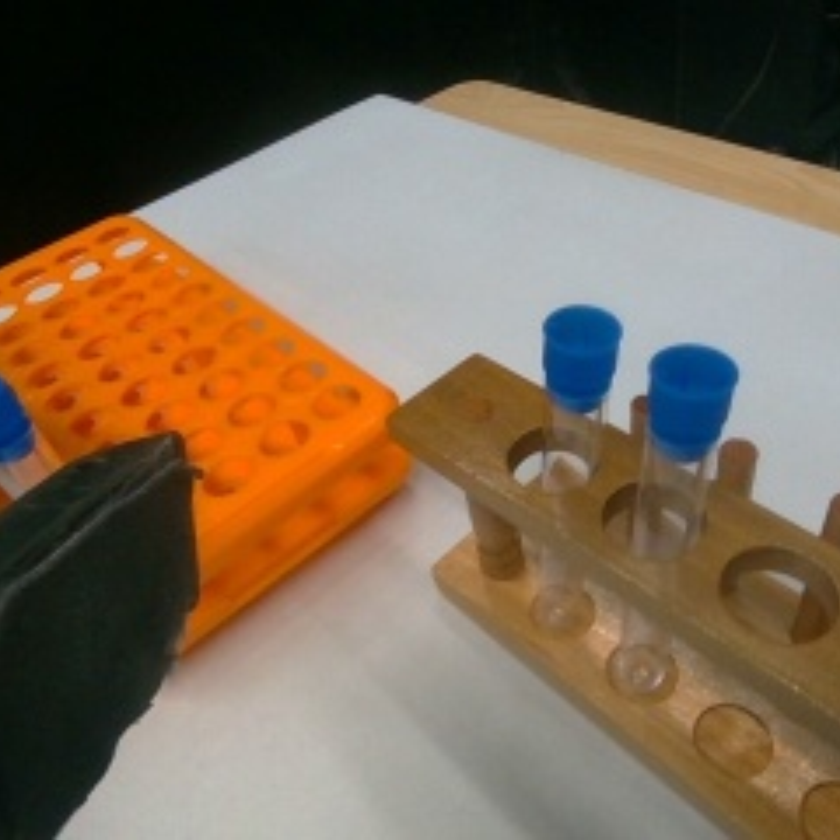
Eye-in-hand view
> Is the orange rack located at (134,344) at a larger or smaller distance from the camera than the blue cap located at (582,327)? Pick farther or closer.
A: closer
B: farther
B: farther
> To reach the wooden tube rack located at (827,729), which is stationary, would the orange rack located at (134,344) move closer to the camera or farther from the camera?
A: farther
B: closer
B: closer
> Consider the wooden tube rack located at (827,729). Is the orange rack located at (134,344) to its right or its left in the image?
A: left
B: right
A: left
> In terms of the image's left and right, which way does the wooden tube rack located at (827,729) go to reach the blue cap located at (582,327)?
A: right
B: left
B: left
> Down or up in the picture: which way must the wooden tube rack located at (827,729) go to end up at the orange rack located at (134,344)?
A: down
B: up
B: up
> In comparison with the wooden tube rack located at (827,729), is the blue-capped tube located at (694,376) positioned left or right in the photo?
A: right
B: left
B: left
> Would carrying the blue-capped tube to the orange rack located at (134,344) move it farther from the camera or closer to the camera?
A: closer
B: farther
B: farther
> Compared with the blue-capped tube, is the wooden tube rack located at (827,729) down or up in the picture?
A: up
B: down
B: down
